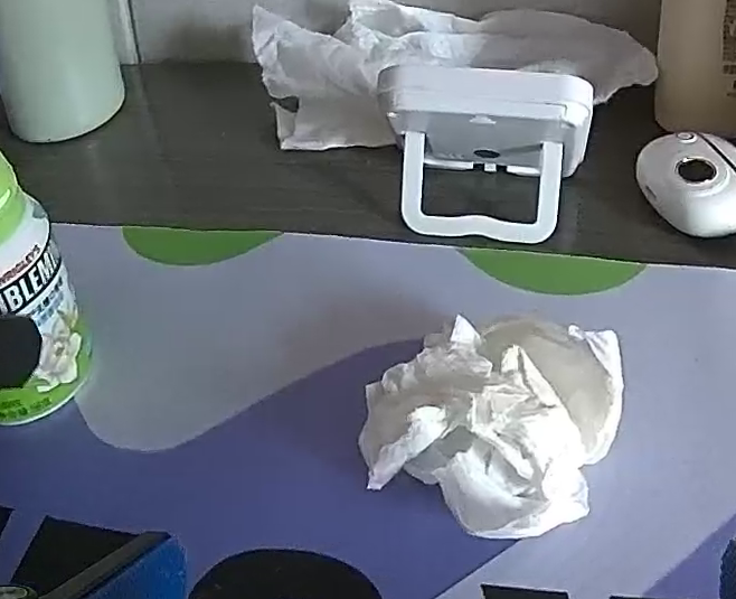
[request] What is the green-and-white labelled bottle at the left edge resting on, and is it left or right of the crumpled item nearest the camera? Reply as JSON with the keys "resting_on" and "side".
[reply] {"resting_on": "patterned mat", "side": "left"}
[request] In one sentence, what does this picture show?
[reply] A desk with a purple, pale and green patterned mat holds a crumpled white tissue and a green-and-white bottle, with a white device on a stand, more tissue and other containers on the dark surface behind.
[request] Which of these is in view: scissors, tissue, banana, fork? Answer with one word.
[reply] Tissue
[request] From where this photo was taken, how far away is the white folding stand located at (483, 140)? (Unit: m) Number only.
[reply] 0.290
